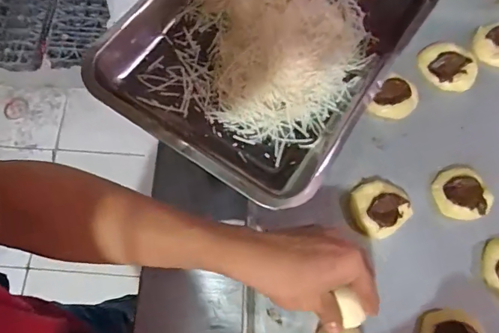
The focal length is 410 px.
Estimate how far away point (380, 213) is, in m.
0.40
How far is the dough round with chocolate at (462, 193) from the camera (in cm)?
41.2
